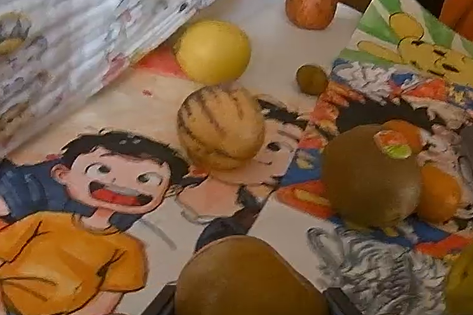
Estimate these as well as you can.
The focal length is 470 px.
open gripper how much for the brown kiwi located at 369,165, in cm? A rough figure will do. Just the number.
5
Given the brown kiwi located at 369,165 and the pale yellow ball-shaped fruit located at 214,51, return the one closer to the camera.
brown kiwi
